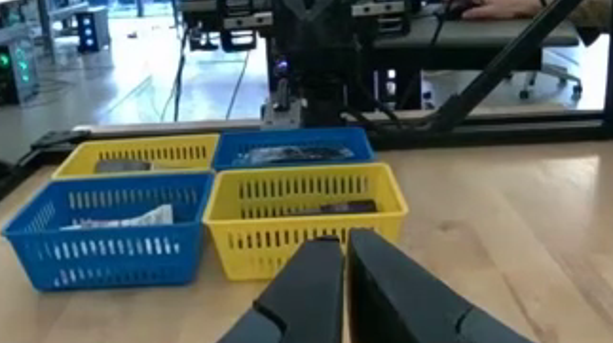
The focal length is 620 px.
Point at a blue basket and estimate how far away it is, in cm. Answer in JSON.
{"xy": [137, 256], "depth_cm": 47.1}
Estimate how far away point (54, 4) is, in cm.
460.3
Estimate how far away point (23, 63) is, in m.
4.20
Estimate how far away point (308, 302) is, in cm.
7.7
